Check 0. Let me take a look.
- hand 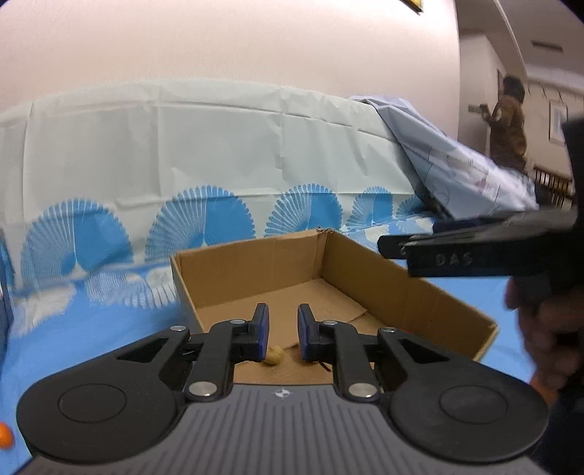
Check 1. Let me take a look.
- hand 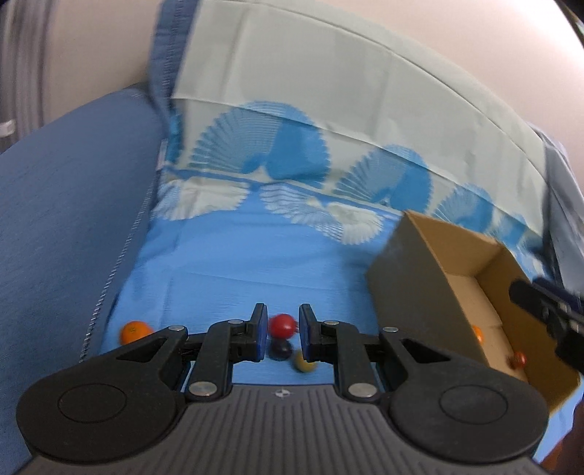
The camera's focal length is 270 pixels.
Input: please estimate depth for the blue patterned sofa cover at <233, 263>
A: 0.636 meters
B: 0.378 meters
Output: B: 0.378 meters
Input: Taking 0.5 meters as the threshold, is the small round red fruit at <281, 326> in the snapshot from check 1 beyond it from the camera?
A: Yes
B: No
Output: B: No
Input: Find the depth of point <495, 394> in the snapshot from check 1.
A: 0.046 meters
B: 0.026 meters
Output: A: 0.046 meters
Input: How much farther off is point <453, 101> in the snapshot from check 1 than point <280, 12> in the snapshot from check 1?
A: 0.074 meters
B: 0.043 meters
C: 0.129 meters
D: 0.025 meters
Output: C: 0.129 meters
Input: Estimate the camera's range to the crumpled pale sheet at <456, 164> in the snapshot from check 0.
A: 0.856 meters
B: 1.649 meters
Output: A: 0.856 meters
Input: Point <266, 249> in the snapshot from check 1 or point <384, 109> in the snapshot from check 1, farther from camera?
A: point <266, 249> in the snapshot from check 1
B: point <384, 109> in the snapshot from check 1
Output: B: point <384, 109> in the snapshot from check 1
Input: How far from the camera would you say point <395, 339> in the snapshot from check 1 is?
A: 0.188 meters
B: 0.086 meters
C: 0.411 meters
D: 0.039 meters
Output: B: 0.086 meters
